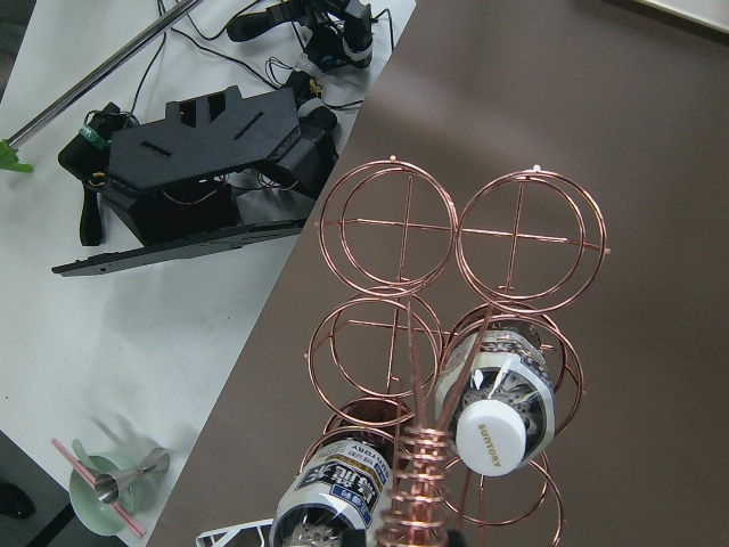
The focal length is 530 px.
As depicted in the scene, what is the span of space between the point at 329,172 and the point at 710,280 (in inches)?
17.58

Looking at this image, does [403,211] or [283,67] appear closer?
[403,211]

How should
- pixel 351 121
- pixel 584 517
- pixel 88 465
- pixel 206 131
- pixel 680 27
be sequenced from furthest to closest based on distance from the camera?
pixel 88 465
pixel 351 121
pixel 206 131
pixel 584 517
pixel 680 27

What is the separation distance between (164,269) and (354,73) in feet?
1.410

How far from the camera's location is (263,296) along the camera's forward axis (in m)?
0.800

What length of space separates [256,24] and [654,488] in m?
0.758

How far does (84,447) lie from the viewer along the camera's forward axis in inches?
36.68

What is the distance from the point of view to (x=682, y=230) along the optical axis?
53.3cm

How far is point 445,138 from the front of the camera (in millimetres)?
603

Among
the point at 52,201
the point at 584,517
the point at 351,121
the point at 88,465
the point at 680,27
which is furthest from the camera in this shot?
the point at 52,201

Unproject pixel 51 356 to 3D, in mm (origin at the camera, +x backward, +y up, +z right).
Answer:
(-947, -142, -561)

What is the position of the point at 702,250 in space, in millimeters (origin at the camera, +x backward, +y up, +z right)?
(-528, 26, 337)

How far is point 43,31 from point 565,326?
97.1 centimetres

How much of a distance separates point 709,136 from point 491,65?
0.756ft

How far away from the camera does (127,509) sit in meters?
0.845

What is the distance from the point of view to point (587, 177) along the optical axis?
559mm

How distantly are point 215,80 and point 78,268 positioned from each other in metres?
0.343

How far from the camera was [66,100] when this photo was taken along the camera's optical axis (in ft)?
2.666

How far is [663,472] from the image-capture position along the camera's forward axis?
546 millimetres

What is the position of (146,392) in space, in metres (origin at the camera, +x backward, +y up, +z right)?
(-0.882, -0.193, -0.364)

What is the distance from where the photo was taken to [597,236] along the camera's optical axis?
55.8cm

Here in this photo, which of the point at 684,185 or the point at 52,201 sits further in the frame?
the point at 52,201

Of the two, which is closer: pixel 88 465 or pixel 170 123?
pixel 170 123
